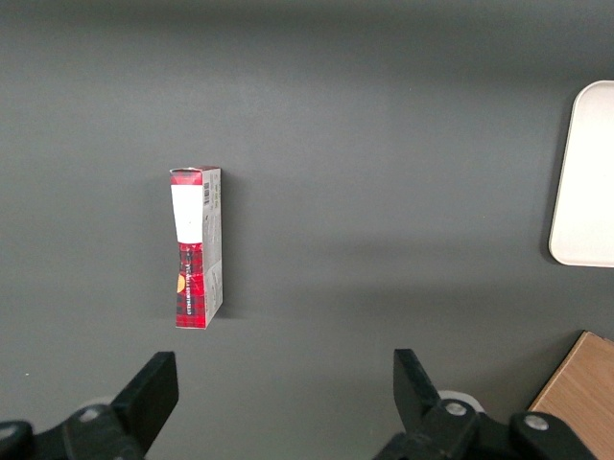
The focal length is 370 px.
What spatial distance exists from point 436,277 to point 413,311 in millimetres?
64

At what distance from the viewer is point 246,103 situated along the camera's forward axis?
1.686ft

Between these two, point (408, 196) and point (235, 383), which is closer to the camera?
point (408, 196)

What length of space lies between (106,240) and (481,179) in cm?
55.6

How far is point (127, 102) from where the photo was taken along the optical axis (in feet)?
1.68

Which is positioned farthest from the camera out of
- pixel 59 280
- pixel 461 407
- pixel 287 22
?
pixel 59 280

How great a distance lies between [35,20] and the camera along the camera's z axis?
492mm

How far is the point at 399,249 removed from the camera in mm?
555

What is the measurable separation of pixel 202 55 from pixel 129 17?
0.351 ft

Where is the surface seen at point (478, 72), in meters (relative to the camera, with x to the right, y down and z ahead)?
(0.230, -0.222, 0.504)

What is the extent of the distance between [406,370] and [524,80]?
0.53 meters

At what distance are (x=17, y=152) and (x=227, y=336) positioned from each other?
40.3cm

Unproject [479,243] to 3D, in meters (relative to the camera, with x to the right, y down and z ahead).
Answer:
(0.253, 0.013, 0.553)

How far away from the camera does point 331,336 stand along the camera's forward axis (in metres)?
0.58

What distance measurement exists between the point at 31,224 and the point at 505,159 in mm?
697

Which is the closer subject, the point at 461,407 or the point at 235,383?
the point at 461,407

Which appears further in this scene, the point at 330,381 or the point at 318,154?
the point at 330,381

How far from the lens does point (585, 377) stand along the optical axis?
0.55 m

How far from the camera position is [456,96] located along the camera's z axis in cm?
51.1

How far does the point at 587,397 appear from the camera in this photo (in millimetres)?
537

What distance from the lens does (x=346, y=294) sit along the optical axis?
0.57 meters

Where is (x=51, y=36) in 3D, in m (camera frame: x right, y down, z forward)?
(-0.346, -0.265, 0.496)

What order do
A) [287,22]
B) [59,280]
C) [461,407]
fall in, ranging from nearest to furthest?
[461,407] < [287,22] < [59,280]
